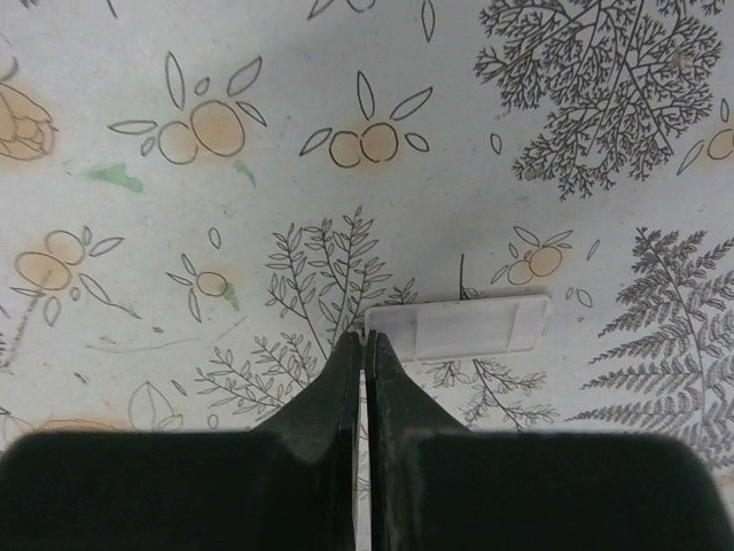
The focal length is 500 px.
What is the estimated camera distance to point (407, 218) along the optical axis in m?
0.129

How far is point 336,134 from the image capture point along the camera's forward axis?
115 millimetres

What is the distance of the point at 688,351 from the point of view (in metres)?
0.173

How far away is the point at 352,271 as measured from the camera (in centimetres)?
13.7

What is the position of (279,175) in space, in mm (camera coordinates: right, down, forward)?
(-21, -24, 119)

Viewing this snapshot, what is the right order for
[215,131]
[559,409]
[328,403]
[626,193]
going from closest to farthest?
1. [328,403]
2. [215,131]
3. [626,193]
4. [559,409]

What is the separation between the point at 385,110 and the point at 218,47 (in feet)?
0.123

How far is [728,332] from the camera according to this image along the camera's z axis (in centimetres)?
16.9

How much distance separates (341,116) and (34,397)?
0.417 feet

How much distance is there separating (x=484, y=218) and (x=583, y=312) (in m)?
0.051

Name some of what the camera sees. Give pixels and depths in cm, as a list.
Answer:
- thin flat white rectangular cover (459, 325): 15.2 cm

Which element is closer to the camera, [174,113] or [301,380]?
[174,113]

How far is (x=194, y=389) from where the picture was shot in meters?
0.156

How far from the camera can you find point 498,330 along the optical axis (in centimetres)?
15.6

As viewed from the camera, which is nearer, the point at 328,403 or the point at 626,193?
the point at 328,403

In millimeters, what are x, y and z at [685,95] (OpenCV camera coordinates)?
(76, -43, 118)

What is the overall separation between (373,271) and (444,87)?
0.168 feet

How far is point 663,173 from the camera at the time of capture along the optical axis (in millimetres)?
130
